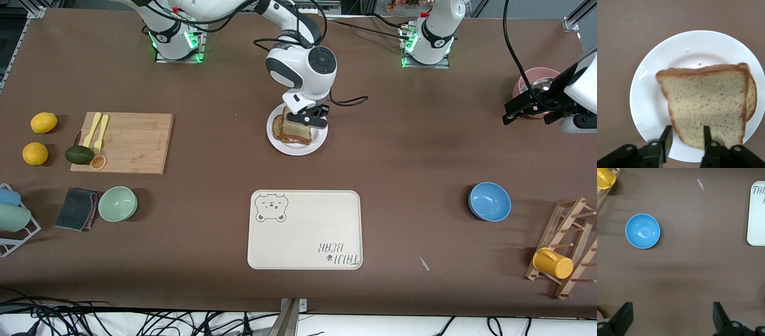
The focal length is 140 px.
Question: Along the tool's pointing axis, how far past the tip is the round white plate seen at x=690, y=46?
Answer: Approximately 5.8 cm.

